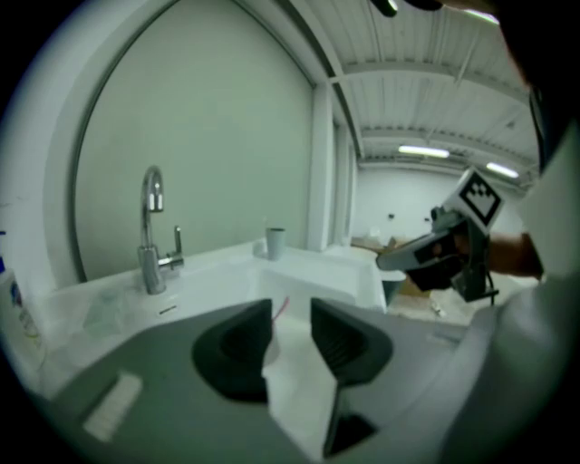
A string stretched from the point at 294,351 to the point at 348,269 would measure 0.31 m.
The point at 348,269 appears at a camera distance of 0.45 m.
From the viewpoint of this photo, the point at 353,134 is 2.40 m away.
In this photo, of the point at 326,188 and the point at 294,351, the more distant one is the point at 326,188.
